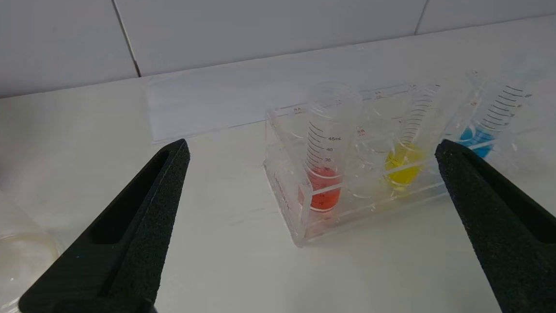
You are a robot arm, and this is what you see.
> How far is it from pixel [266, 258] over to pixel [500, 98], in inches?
Straight line: 8.4 in.
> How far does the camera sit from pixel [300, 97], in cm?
Maybe 36.5 cm.
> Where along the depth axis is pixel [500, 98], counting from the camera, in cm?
Pixel [500, 98] sits about 22.3 cm away.
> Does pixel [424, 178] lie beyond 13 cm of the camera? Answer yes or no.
yes
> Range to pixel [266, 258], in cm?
Around 24.3 cm.
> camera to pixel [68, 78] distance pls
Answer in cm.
Roughly 35.7 cm.
